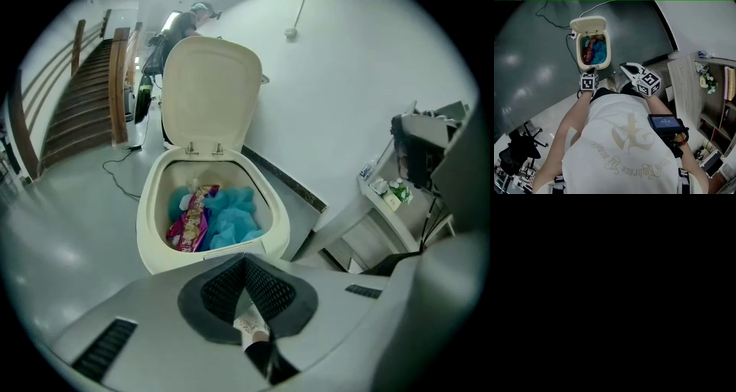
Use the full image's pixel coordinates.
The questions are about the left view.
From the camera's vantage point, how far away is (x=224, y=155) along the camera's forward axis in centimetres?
28.9

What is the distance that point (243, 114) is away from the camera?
244mm

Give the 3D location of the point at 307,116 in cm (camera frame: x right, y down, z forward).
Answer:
(49.5, -62.6, 73.8)

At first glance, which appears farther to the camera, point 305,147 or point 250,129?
point 250,129

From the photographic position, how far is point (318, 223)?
3.133 feet

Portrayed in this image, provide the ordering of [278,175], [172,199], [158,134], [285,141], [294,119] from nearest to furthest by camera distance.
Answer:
[172,199], [294,119], [285,141], [278,175], [158,134]

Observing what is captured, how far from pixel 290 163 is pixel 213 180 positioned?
0.879m

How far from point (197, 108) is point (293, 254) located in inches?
28.97

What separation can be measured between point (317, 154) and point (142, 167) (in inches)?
55.75

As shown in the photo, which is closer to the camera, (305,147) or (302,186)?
(305,147)

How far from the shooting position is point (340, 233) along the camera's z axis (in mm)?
558

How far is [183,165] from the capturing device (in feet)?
0.876

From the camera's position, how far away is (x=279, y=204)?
20.5cm

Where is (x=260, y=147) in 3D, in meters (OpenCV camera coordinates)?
(0.167, -0.512, 1.190)

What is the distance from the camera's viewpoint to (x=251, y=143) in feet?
4.121

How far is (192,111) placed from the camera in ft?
0.659

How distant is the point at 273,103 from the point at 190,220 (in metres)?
1.180
